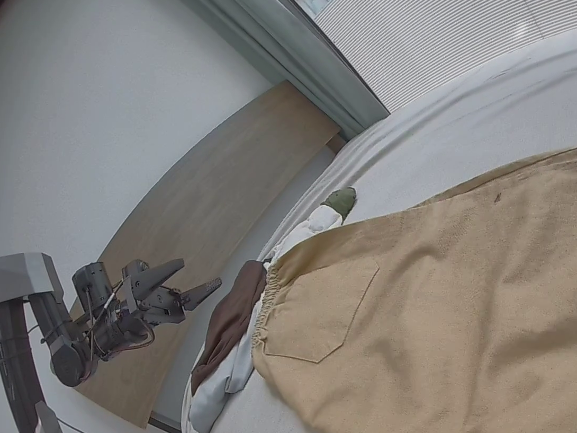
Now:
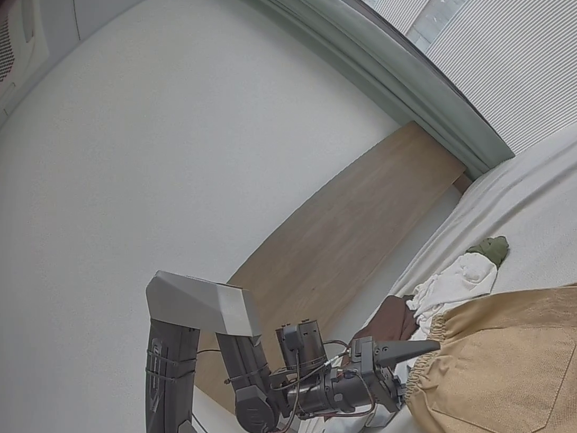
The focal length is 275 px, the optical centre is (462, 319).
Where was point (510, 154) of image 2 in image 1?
[385, 115]
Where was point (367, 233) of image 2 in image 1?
[232, 200]
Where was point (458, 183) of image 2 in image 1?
[331, 144]
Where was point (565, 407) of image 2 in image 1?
[358, 322]
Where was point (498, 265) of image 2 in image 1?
[345, 216]
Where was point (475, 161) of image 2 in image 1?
[350, 122]
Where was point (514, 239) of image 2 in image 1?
[362, 190]
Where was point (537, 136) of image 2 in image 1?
[413, 96]
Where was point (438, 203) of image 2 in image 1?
[309, 165]
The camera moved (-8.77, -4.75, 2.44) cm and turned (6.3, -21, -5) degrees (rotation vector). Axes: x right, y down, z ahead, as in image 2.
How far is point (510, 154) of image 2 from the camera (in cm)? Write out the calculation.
Match in image 1: (385, 115)
Lens distortion: too large to triangulate
Estimated depth: about 121.7 cm
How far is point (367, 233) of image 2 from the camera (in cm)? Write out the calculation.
Match in image 1: (232, 200)
Lens distortion: too large to triangulate
Estimated depth: about 105.1 cm
